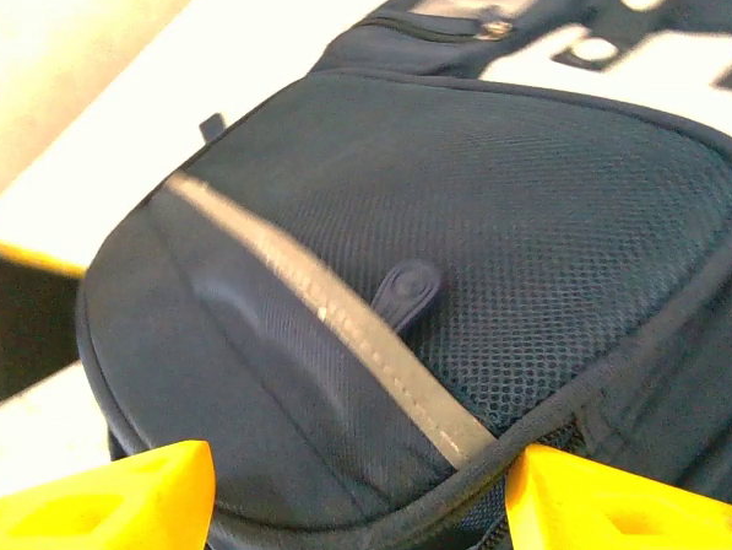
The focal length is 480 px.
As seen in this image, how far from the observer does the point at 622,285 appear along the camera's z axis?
0.098 m

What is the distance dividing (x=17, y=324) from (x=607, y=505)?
19.0 centimetres

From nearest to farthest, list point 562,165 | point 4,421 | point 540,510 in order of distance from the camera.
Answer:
point 540,510
point 562,165
point 4,421

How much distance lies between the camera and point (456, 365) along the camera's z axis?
98 mm

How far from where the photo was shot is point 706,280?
94 millimetres

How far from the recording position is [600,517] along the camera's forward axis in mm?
64

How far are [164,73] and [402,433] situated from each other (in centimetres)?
53.1

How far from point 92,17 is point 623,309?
659 mm

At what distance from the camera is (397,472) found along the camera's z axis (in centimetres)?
8.9

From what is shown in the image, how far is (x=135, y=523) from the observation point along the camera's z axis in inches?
2.48

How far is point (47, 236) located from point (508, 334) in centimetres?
49.4

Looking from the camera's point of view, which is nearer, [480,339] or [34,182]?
[480,339]

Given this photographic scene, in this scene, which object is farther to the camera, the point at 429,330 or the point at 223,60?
the point at 223,60

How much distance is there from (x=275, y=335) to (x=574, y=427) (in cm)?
7.1

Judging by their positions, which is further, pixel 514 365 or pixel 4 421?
pixel 4 421

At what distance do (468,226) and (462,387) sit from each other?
0.045 m

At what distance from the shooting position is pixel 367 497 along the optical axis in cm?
9.1

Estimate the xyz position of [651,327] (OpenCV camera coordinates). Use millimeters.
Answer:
(53, 10, 91)

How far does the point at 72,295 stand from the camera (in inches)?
7.31

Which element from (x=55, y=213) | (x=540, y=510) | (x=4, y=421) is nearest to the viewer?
(x=540, y=510)

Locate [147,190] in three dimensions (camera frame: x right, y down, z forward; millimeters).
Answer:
(-199, -77, 435)

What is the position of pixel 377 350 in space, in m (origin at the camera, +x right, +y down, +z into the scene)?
(0.002, 0.016, 0.103)

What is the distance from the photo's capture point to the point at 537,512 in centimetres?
7.7
